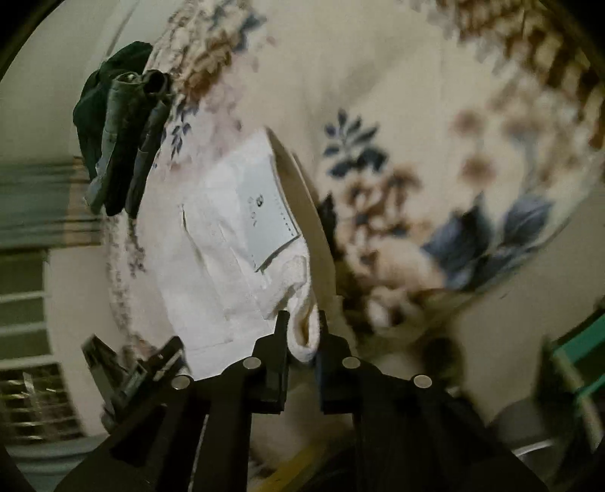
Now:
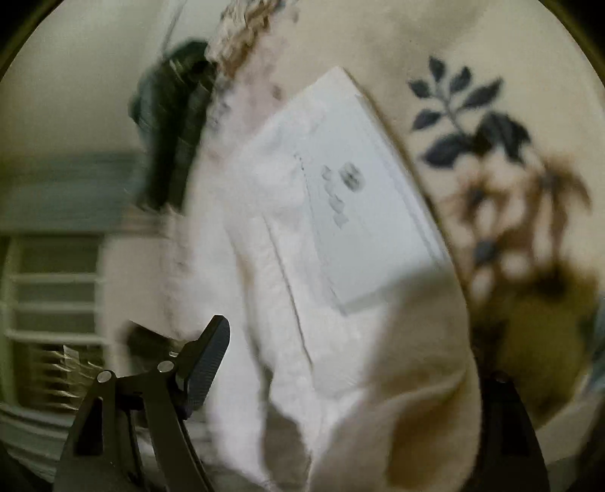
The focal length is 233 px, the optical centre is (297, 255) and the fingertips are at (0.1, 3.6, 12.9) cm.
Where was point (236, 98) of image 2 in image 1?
[198, 121]
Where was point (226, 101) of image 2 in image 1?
[189, 123]
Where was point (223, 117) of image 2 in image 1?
[186, 136]
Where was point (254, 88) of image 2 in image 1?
[216, 118]
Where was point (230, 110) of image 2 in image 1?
[192, 132]
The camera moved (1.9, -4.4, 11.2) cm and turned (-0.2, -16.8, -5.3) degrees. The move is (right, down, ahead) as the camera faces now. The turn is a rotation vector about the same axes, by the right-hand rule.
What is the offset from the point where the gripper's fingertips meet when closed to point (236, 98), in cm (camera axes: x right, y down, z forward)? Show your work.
In image 1: (198, 121)
Lens distortion: too large to triangulate
Estimated depth ≈ 20.9 cm
Right of the camera ≈ -6.8 cm
Down from the camera ≈ -17.4 cm
From the fingertips = (right, down, depth) - fingertips = (-6.8, -17.4, 20.9) - (0.1, 3.6, 12.9) = (-6.9, -21.0, 8.0) cm
If I closed now, would that point be between the fingertips? no
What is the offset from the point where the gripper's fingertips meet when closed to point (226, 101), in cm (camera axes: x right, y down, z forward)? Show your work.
In image 1: (189, 123)
Lens distortion: too large to triangulate
Estimated depth ≈ 23.7 cm
Right of the camera ≈ -9.0 cm
Down from the camera ≈ -19.4 cm
From the fingertips = (right, down, depth) - fingertips = (-9.0, -19.4, 23.7) - (0.1, 3.6, 12.9) = (-9.1, -23.0, 10.8) cm
If I closed now, would that point be between the fingertips? no
